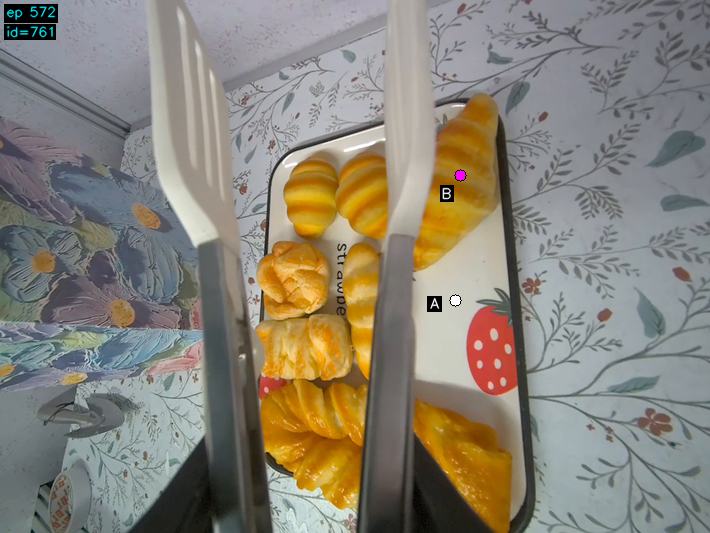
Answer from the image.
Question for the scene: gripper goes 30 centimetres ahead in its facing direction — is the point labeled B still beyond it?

no

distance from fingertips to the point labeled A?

approximately 22.5 centimetres

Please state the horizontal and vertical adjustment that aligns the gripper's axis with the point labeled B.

right by 12.4 centimetres / up by 3.5 centimetres

